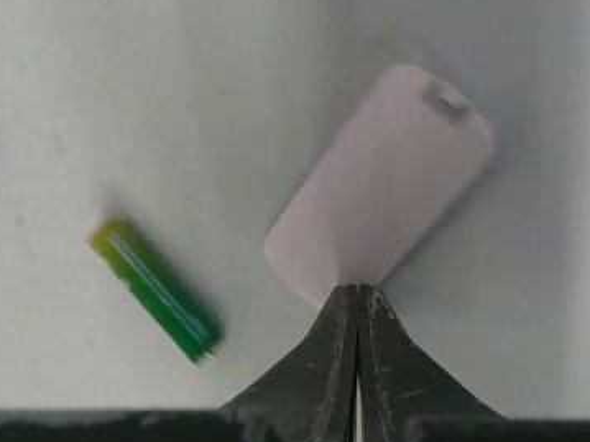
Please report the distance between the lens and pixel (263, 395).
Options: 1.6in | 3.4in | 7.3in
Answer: 3.4in
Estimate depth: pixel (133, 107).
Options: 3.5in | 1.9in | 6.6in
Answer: 6.6in
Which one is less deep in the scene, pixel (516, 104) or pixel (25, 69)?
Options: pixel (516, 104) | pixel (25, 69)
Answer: pixel (516, 104)
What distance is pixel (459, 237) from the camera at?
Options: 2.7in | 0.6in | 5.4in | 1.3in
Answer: 5.4in
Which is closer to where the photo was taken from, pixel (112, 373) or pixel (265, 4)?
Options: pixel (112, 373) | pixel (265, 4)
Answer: pixel (265, 4)
